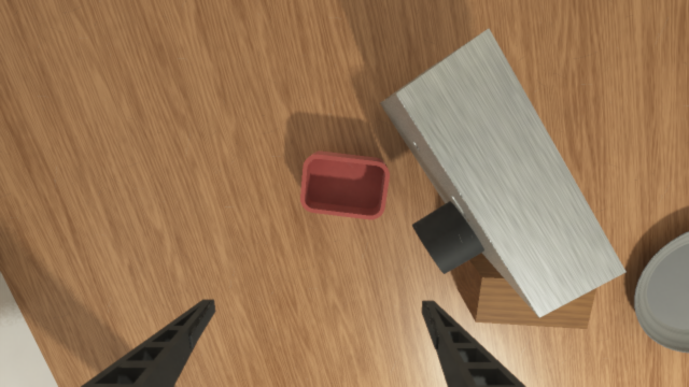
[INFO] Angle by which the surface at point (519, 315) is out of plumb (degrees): 90
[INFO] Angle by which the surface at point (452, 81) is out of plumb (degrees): 90
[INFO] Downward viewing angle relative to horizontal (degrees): 76
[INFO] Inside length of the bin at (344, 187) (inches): 3.3
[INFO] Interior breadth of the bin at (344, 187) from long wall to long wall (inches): 2.2
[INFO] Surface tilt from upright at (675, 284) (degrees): 90
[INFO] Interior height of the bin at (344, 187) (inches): 1.1
